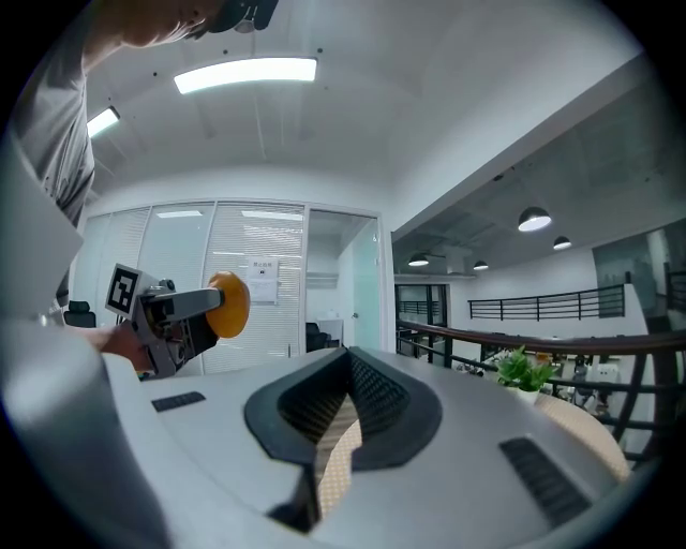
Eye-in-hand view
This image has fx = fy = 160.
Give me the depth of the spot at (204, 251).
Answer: Approximately 1.434 m.
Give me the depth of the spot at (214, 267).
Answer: Approximately 1.449 m.
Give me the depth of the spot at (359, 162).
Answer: Approximately 2.141 m.
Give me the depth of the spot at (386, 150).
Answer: Approximately 2.239 m.
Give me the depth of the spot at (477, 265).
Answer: Approximately 5.072 m.
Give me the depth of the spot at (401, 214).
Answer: Approximately 1.927 m.
